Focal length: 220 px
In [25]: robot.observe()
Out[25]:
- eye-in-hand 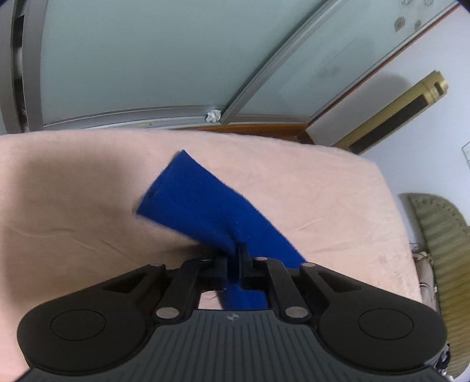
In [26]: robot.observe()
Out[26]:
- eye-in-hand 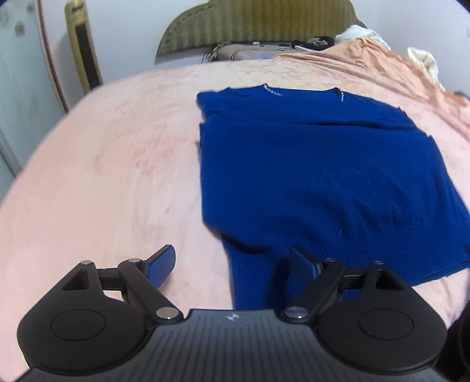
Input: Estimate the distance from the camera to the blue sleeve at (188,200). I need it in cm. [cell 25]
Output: 14.4 centimeters
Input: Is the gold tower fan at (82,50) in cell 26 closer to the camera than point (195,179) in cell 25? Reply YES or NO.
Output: NO
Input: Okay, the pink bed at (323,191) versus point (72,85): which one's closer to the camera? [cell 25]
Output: the pink bed at (323,191)
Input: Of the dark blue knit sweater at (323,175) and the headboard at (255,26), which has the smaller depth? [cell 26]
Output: the dark blue knit sweater
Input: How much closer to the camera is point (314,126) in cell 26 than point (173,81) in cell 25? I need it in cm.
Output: 26.1 centimeters
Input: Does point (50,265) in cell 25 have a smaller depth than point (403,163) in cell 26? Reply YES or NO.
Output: YES
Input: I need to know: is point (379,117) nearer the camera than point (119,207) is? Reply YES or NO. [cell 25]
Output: NO
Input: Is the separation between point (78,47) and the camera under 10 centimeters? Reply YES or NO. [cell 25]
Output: NO
